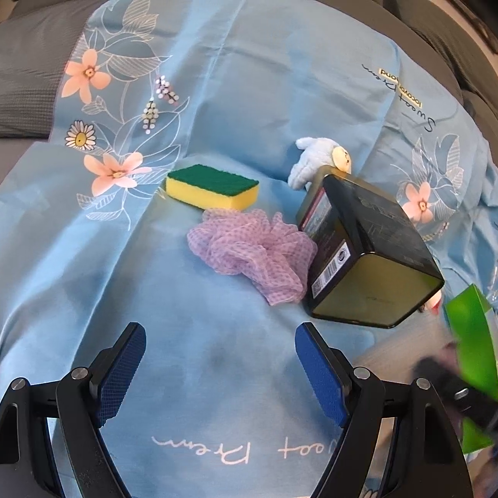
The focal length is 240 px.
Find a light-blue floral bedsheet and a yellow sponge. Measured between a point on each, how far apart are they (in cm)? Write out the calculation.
Light-blue floral bedsheet: pixel (31, 268), depth ≈ 17.0 cm
Yellow sponge: pixel (212, 187), depth ≈ 23.5 cm
Offset across the image ≈ 18.8 cm
Depth offset = 23.5 − 17.0 = 6.5 cm
Total distance = √(offset across the image² + depth offset²) = √(18.8² + 6.5²) = 19.9 cm
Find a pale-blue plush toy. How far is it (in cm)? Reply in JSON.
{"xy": [312, 161], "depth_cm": 24.2}
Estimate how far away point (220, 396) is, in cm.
14.4
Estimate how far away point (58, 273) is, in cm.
16.4
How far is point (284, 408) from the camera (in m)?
0.145
